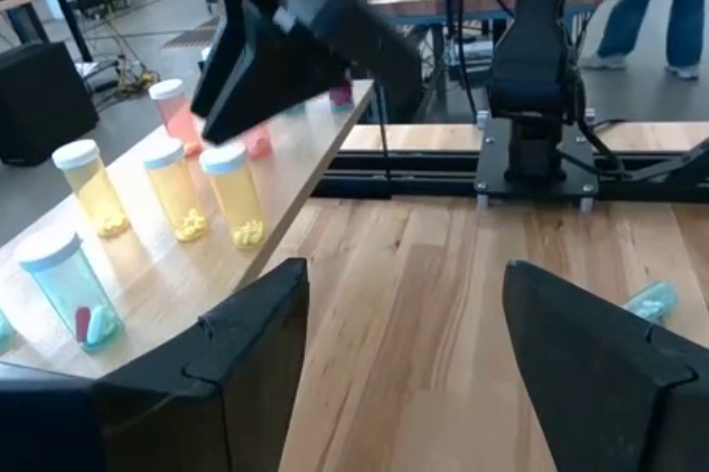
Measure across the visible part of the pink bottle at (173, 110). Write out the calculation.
Actual span ≈ 6.2 cm
Edge pixels: (163, 81), (189, 155)
Span in pixels = sqrt((189 - 163)^2 + (155 - 81)^2) = 78 px
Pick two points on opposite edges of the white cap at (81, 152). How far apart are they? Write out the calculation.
Actual span ≈ 2.6 cm
Edge pixels: (55, 161), (97, 147)
Span in pixels = sqrt((97 - 55)^2 + (161 - 147)^2) = 44 px
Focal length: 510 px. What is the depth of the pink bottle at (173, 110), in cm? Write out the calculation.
Distance from the camera = focal length * actual span / span in pixels = 510 * 6.2 / 78 = 40.5 cm
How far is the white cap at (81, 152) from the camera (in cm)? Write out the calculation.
Distance from the camera = focal length * actual span / span in pixels = 510 * 2.6 / 44 = 30.1 cm
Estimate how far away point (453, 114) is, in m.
2.36
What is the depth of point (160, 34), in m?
4.50
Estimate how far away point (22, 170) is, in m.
2.83
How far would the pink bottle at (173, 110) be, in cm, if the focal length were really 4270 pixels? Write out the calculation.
Distance from the camera = focal length * actual span / span in pixels = 4270 * 6.2 / 78 = 339.4 cm
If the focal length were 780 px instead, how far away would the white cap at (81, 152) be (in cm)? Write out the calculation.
Distance from the camera = focal length * actual span / span in pixels = 780 * 2.6 / 44 = 46.1 cm
